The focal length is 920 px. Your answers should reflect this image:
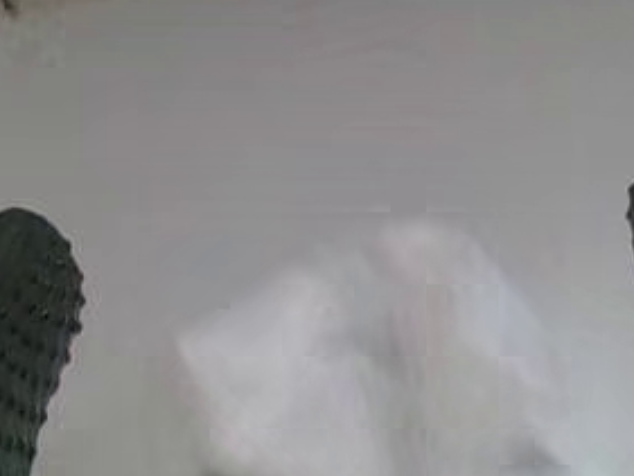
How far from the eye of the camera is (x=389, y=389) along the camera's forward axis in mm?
248

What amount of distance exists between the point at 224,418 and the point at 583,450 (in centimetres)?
9.1

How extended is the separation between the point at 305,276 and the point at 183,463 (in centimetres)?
6.1

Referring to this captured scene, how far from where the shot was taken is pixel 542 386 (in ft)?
0.74

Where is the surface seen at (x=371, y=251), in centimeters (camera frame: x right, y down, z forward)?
(1.5, 0.4, 26.7)

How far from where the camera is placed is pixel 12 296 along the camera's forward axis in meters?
0.08

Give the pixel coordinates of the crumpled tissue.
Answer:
(395, 404)

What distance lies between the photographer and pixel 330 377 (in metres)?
0.25

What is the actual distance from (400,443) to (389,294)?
0.04m

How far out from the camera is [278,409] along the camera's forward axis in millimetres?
247

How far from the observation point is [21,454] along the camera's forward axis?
3.41 inches

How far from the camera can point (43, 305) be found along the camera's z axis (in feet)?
0.31

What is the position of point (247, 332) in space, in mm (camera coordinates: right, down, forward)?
(-19, 25, 253)

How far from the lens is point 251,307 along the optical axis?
0.845 feet
